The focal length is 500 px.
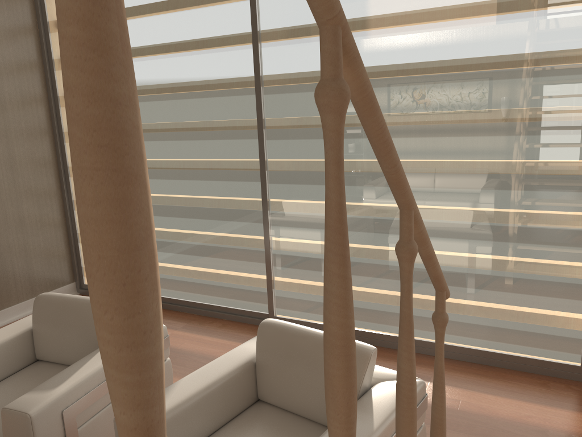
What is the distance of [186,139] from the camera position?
158 inches

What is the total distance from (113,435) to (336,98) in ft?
7.39

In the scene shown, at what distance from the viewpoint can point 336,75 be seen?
697 mm

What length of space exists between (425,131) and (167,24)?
2.15m

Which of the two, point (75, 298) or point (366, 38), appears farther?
point (366, 38)

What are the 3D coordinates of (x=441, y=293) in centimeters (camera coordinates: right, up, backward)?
(47, -23, -155)

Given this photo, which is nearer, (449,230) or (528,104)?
(528,104)

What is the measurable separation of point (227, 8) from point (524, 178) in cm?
232

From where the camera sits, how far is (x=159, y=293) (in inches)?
15.1

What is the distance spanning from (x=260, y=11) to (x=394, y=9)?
95cm

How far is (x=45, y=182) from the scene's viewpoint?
4623 millimetres

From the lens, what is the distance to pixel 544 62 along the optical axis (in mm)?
2773

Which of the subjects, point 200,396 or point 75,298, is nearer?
point 200,396

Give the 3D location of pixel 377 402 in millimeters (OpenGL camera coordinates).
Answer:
(327, -696, -1915)

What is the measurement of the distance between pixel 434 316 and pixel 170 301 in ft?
10.8

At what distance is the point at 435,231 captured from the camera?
128 inches

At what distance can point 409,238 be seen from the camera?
1.13 m

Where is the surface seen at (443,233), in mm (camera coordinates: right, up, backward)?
(975, -93, -3221)

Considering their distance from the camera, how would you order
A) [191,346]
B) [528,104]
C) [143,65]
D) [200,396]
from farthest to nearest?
[143,65]
[191,346]
[528,104]
[200,396]

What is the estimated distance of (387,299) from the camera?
11.5ft

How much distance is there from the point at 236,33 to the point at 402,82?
1279 mm

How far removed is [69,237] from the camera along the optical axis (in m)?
4.87

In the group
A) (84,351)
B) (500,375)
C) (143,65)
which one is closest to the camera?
(84,351)
